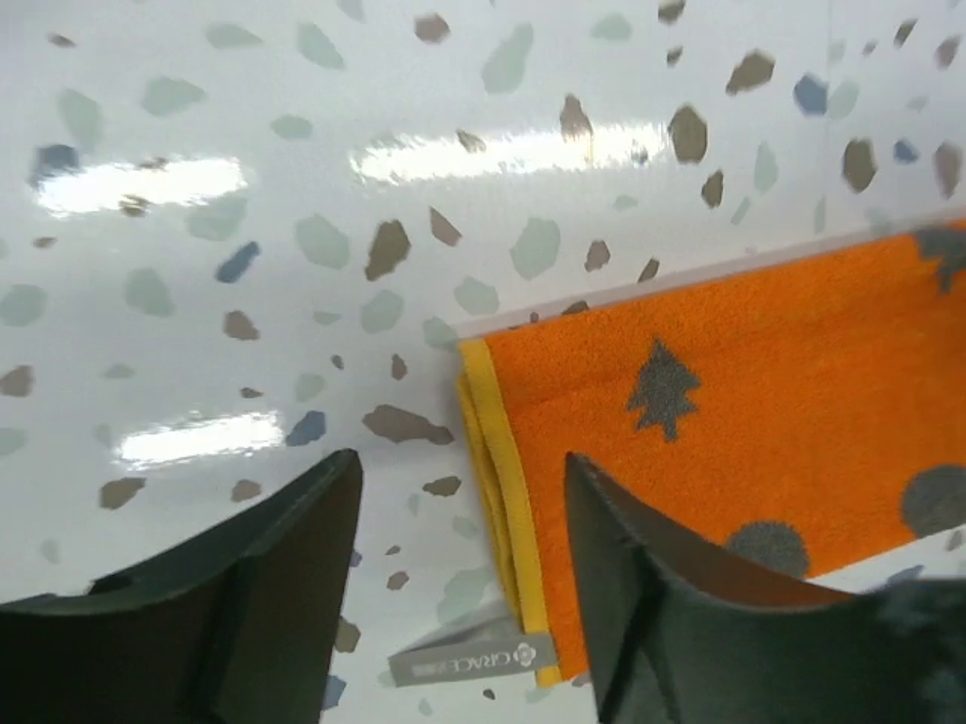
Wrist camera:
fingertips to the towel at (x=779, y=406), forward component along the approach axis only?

2.1 inches

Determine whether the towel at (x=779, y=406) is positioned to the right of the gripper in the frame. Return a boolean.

true

